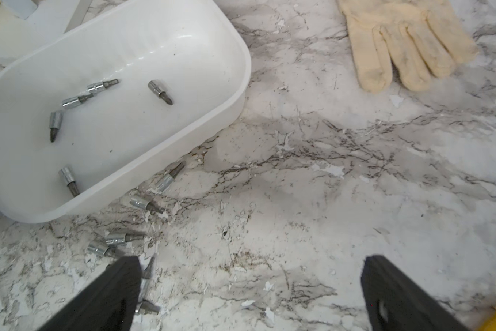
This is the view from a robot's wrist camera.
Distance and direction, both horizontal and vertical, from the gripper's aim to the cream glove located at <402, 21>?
right by 19.0 cm and up by 6.6 cm

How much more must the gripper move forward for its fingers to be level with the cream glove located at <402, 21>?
around 26.3 cm

